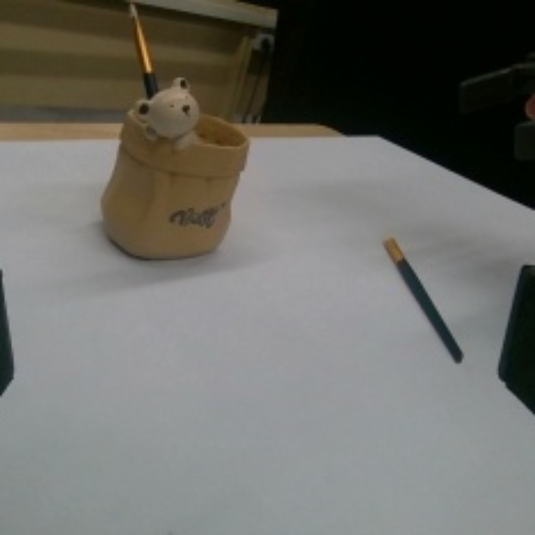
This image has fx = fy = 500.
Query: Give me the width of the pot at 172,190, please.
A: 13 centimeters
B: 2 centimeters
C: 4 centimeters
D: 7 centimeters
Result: D
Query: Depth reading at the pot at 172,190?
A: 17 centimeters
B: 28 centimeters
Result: B
